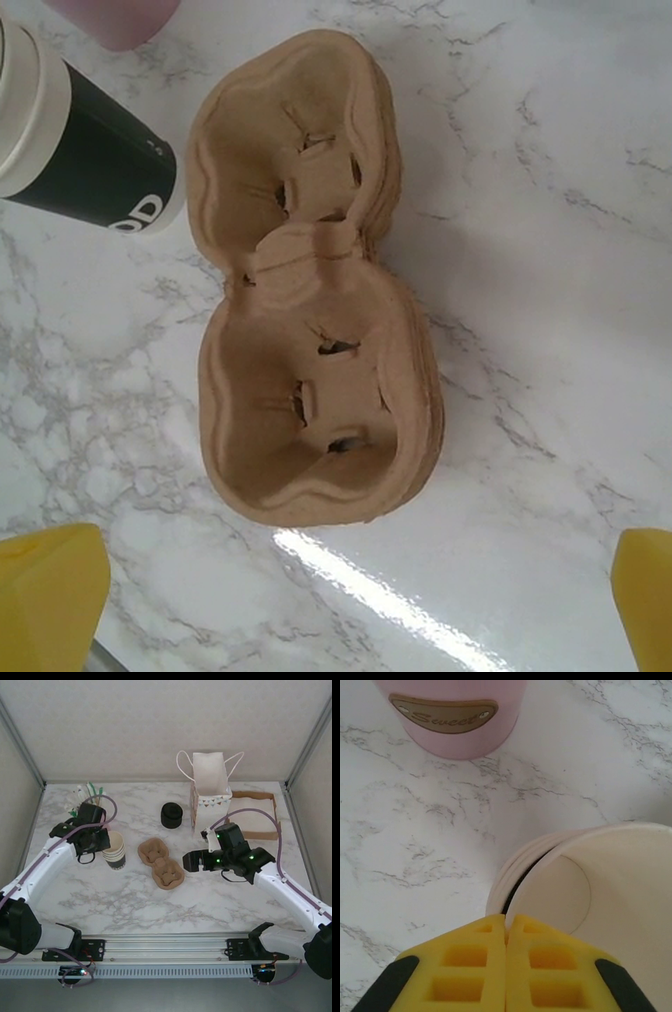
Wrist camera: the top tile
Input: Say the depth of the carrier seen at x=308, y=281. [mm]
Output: 228
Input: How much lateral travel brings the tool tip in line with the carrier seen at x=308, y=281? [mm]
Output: left by 22
